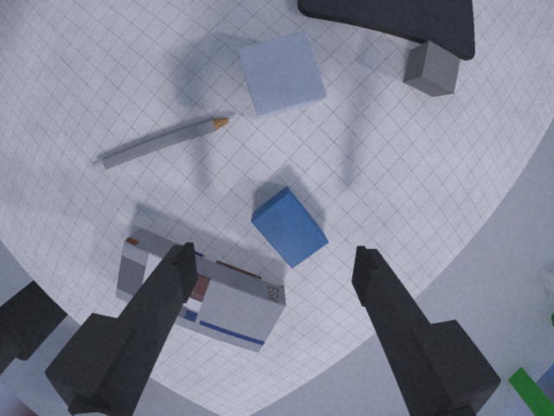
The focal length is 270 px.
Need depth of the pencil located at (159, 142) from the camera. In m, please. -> about 0.180 meters
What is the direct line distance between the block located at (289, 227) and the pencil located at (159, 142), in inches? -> about 4.4 inches
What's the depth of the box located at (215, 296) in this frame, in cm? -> about 19.1 centimeters
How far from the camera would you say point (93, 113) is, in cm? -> about 18.0 centimeters
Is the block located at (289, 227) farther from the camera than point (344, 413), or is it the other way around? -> point (344, 413)
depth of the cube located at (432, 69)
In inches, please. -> about 6.0 inches
